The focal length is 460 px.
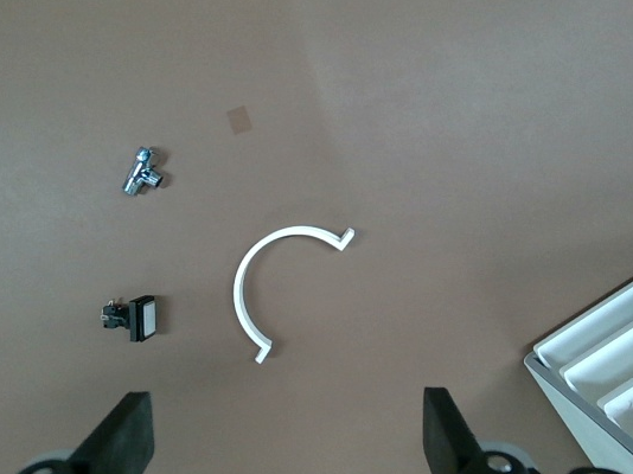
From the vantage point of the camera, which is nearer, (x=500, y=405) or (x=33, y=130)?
(x=33, y=130)

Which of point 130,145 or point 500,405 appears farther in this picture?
point 500,405

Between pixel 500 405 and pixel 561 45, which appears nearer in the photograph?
pixel 561 45

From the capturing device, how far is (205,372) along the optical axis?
0.583 metres

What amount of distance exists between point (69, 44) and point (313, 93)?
298 mm

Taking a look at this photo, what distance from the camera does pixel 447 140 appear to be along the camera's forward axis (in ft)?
1.820

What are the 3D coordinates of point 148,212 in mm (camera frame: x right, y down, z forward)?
(-205, -30, 563)

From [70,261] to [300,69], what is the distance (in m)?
0.368

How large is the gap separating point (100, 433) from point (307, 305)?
0.454 m

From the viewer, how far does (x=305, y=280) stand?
57.2 cm

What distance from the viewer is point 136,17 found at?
53.8 cm

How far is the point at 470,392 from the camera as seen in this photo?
1.929 ft

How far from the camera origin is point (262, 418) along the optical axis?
590 mm

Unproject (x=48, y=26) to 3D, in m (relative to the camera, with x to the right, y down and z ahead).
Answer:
(-0.320, -0.251, 0.539)

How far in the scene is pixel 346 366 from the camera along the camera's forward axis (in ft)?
1.914

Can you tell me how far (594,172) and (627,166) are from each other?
42 millimetres

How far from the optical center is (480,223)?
56.6cm

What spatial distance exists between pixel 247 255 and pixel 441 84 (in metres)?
0.312

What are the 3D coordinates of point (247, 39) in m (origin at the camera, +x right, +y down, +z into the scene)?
(-0.083, -0.236, 0.541)

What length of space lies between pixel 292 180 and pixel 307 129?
0.064 meters

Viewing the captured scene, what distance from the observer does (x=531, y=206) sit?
1.849 ft
